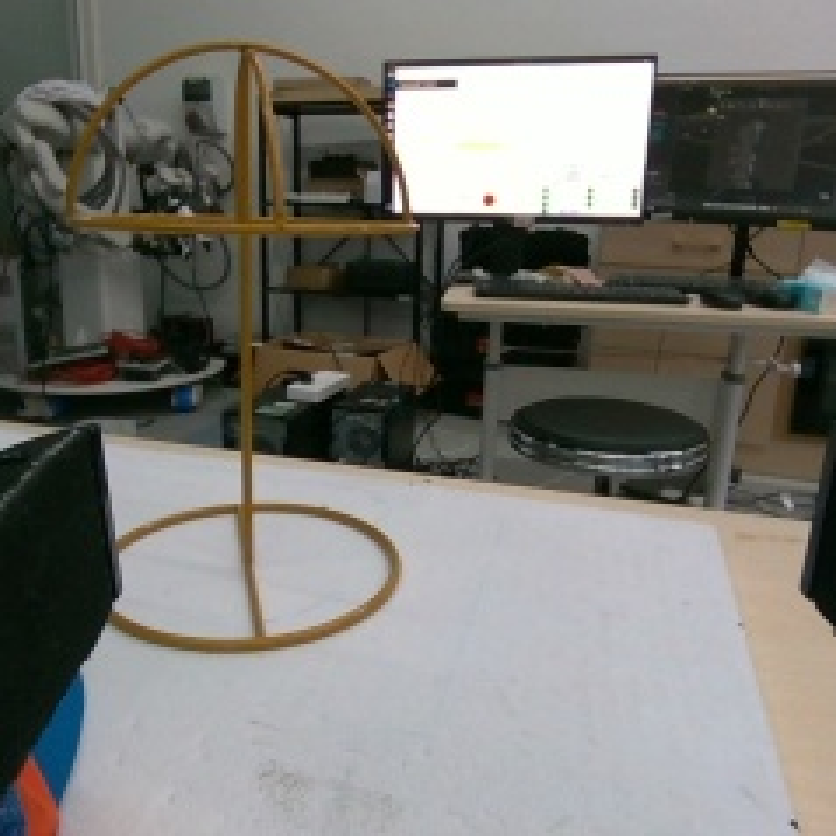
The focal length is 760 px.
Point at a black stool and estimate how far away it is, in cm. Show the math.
Position in the image: (617, 438)
Endpoints: (514, 436), (705, 455)
Span in the image = √((705 − 514)² + (455 − 436)²) = 192 px
True span ≈ 28.9 cm
Depth = focal length × true span / span in the image = 760 × 28.9 / 192 = 114.4 cm
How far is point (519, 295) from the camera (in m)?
1.59
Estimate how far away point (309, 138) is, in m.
3.47
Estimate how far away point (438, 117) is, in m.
1.78
